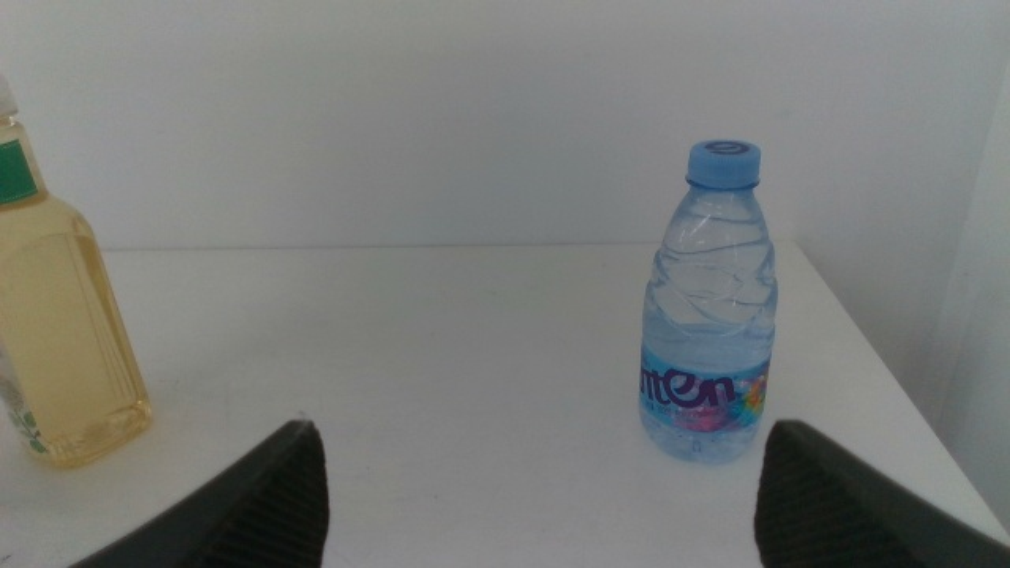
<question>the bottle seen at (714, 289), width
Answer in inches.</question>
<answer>2.4</answer>
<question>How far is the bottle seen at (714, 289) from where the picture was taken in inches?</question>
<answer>13.1</answer>
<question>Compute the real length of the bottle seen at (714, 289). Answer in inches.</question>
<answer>6.4</answer>
